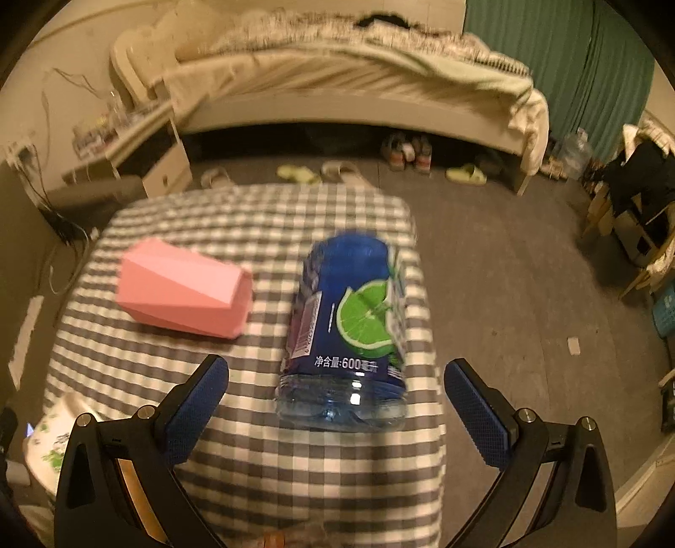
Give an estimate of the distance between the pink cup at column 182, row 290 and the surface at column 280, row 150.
135.2 cm
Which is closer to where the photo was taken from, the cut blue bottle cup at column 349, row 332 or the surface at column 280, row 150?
the cut blue bottle cup at column 349, row 332
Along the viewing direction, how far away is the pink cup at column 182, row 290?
14.8 cm
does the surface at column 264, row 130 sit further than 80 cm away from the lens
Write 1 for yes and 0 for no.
1
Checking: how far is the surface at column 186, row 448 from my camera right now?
6.5 cm
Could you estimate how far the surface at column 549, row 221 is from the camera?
107.1 cm
